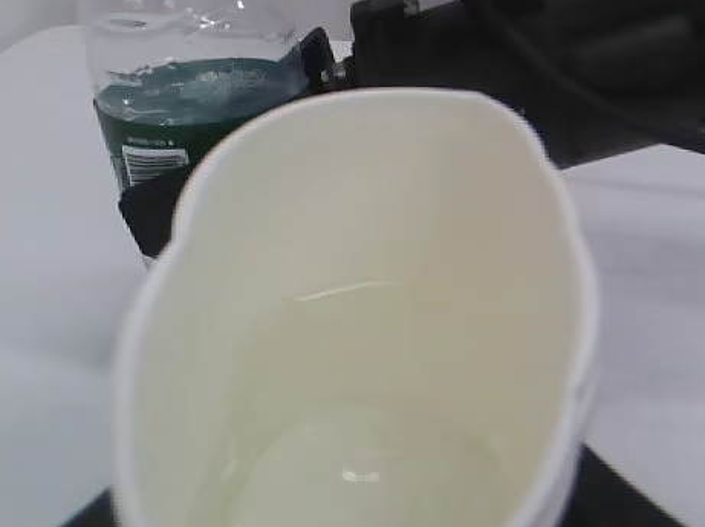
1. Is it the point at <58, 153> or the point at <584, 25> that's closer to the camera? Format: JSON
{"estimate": "point at <584, 25>"}
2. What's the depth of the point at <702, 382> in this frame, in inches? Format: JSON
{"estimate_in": 10.6}
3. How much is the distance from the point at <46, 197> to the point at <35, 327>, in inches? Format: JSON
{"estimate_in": 4.2}
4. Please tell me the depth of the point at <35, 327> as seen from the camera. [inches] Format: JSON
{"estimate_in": 11.8}
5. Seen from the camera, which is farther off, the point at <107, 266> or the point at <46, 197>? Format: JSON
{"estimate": "point at <46, 197>"}
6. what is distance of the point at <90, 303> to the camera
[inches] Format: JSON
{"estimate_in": 12.3}
